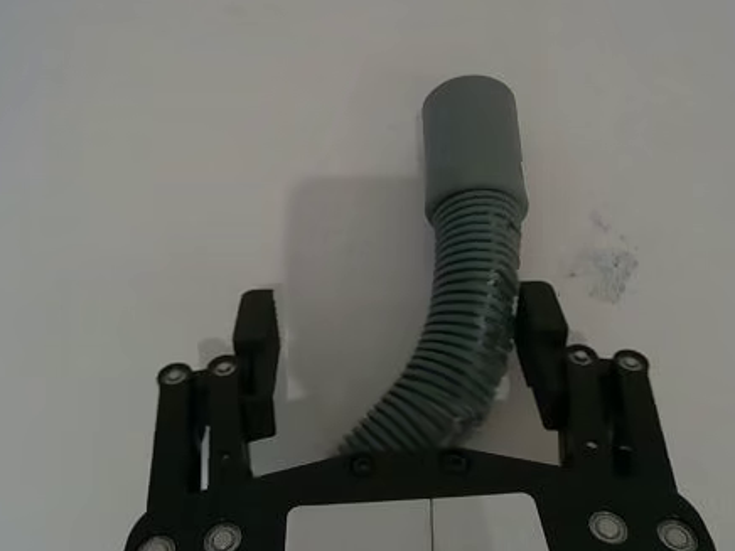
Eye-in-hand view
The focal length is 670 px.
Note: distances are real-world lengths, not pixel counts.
Q1. distance from point (447, 27) to point (523, 299)?
A1. Around 4 in.

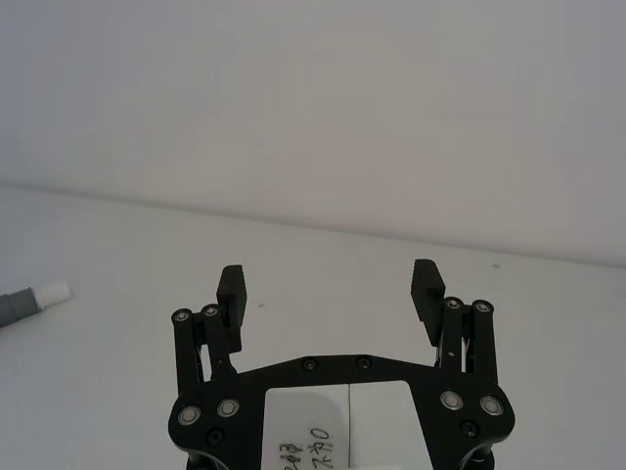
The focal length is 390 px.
Q2. distance from point (474, 114) to point (393, 68)?
A2. Around 4 in.

